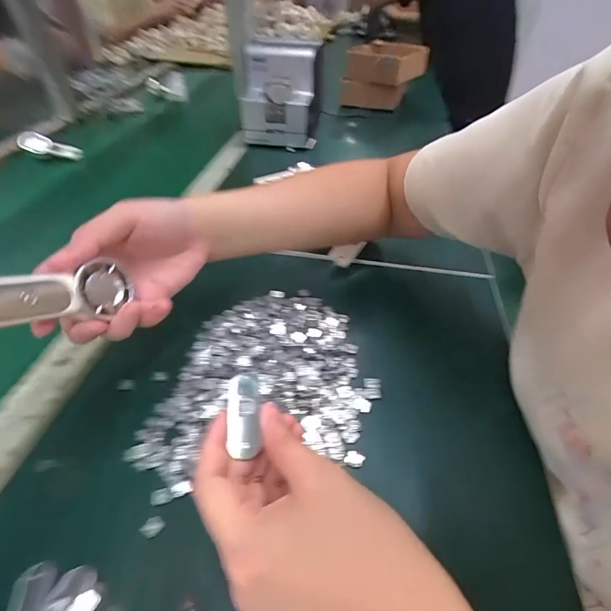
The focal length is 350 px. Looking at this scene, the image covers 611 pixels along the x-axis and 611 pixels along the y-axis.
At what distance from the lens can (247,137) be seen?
65.0 centimetres

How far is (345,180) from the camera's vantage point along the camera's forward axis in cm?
33.3

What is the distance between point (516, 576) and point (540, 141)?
321 millimetres

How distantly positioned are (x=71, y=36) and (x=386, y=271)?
118.0 centimetres

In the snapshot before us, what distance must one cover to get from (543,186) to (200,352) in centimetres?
30.1

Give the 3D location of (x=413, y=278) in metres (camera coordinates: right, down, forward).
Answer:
(0.134, -0.034, 0.437)

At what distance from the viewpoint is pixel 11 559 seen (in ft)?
0.746

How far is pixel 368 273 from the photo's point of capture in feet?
1.442

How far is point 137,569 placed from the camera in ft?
0.737

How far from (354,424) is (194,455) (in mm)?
129

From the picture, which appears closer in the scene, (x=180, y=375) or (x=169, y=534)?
(x=169, y=534)

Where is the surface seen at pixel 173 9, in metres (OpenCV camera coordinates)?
(-0.521, -1.168, 1.391)

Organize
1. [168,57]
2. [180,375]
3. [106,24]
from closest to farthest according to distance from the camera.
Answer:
[180,375], [168,57], [106,24]

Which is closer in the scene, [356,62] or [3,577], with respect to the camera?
[3,577]

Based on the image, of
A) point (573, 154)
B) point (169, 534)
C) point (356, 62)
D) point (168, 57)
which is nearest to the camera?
point (573, 154)

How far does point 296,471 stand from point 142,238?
185 mm

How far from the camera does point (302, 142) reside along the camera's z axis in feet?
2.123

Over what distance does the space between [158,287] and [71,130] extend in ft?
2.380

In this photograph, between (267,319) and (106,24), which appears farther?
(106,24)

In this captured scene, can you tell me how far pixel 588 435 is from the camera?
0.713ft

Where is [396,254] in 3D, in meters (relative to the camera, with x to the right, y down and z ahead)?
(0.112, -0.062, 0.430)

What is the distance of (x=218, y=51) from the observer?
3.933 ft

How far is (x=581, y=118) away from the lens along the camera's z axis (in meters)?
0.196
